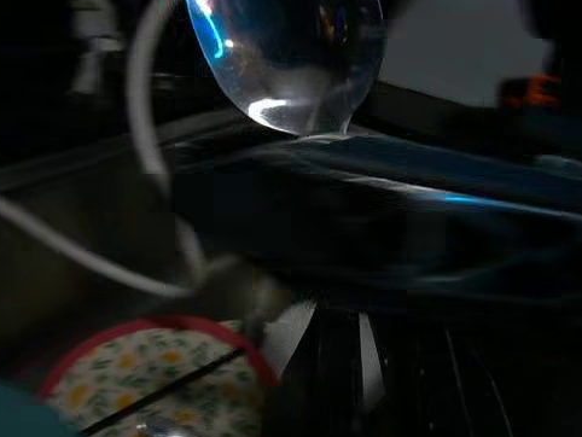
What is the distance between the camera and the surface at (372, 293)? Answer in a sentence.
It's roughly 2.9 inches from the lens.
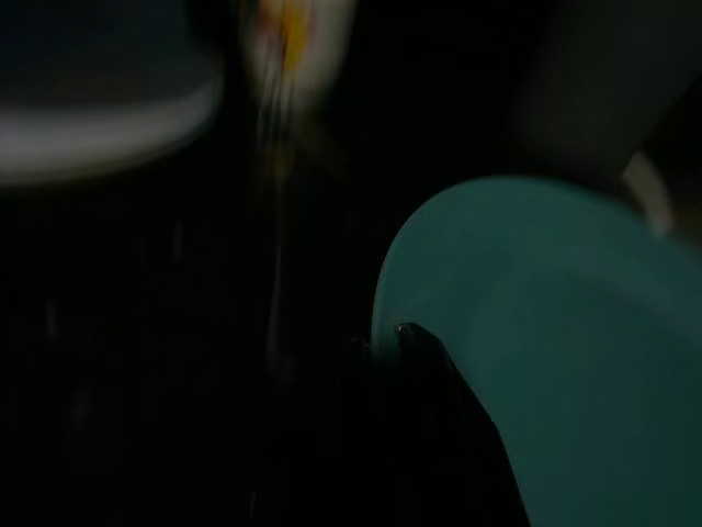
What is the distance between the camera and the surface at (280, 119)? Answer in a sentence.
It's roughly 11.5 inches from the lens.
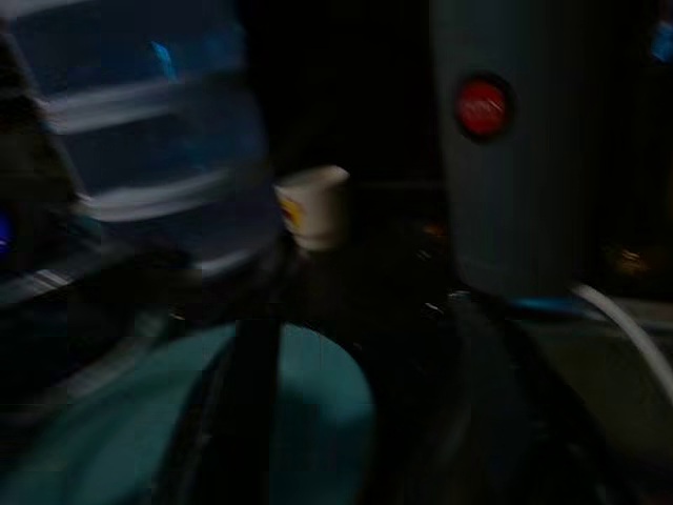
What is the distance between the camera and the surface at (55, 236)? Answer in a sentence.
It's roughly 19.7 inches from the lens.
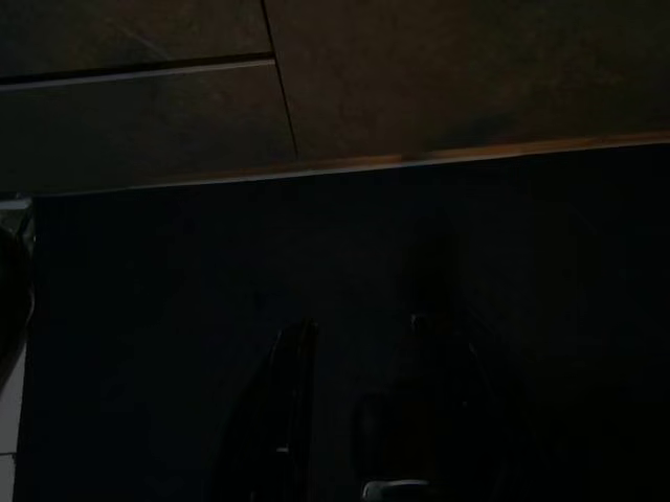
What is the distance between the camera and the surface at (426, 204)? Answer in a sentence.
It's roughly 28.4 inches from the lens.
